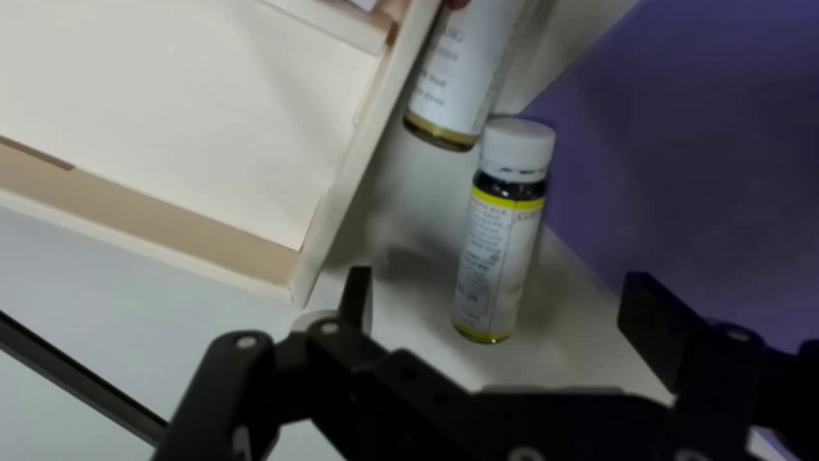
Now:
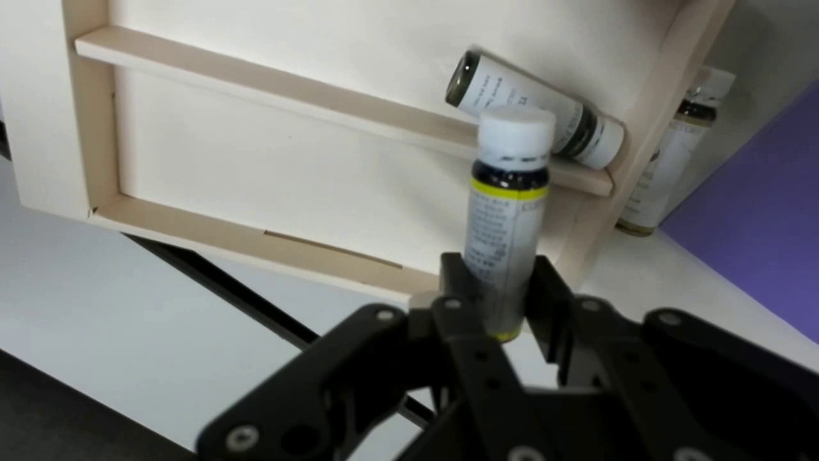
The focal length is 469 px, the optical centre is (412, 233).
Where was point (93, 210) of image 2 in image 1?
out of view
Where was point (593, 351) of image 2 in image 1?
on the gripper
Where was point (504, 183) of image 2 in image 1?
moved
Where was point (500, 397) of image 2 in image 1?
on the gripper
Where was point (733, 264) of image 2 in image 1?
[582, 227]
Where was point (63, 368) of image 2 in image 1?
out of view
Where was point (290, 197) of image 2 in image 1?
out of view
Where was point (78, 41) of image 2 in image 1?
out of view
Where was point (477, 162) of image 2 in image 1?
moved
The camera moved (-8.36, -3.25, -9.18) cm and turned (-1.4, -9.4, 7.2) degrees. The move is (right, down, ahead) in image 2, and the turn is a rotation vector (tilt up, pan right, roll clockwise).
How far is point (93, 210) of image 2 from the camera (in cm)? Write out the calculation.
Same point in image 1: out of view, so can't triangulate
Estimated depth: about 24.1 cm
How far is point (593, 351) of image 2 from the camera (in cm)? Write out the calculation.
Same point in image 1: it moves with the camera, so can't triangulate
Estimated depth: about 10.2 cm
